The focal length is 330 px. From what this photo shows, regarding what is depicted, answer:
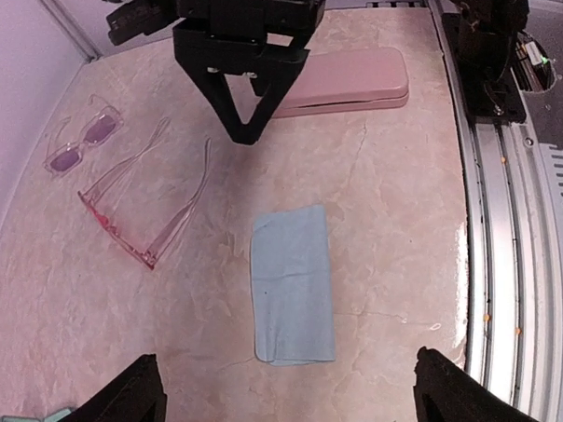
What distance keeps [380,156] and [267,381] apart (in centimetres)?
23.1

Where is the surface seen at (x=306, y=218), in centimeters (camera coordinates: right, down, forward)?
(2.3, 0.7, 30.0)

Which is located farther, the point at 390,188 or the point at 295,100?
the point at 295,100

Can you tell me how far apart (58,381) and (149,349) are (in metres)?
0.155

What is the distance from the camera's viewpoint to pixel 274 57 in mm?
149

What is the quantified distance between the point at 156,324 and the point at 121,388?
248mm

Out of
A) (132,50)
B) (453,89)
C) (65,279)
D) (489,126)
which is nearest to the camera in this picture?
(489,126)

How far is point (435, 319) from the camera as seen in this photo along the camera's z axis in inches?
9.18

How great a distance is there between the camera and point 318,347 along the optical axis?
24.9cm

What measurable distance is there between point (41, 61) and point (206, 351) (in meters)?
0.685

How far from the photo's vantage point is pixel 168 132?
40.4 cm

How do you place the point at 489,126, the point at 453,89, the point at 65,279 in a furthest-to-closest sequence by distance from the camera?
1. the point at 65,279
2. the point at 453,89
3. the point at 489,126

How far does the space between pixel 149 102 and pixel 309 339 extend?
0.397m

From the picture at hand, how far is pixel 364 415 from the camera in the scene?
216 mm

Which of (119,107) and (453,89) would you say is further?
(119,107)

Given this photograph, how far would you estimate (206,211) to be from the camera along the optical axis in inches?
13.19

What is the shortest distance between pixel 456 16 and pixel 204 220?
42.6 cm

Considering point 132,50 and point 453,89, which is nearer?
point 453,89

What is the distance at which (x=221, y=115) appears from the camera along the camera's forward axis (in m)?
0.196

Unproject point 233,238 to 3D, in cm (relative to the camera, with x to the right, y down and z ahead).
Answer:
(-4.6, 2.6, 31.4)

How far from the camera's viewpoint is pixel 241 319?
0.278 metres

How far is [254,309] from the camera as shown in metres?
0.278

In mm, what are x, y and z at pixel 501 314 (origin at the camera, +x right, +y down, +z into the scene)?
(179, 84, 217)
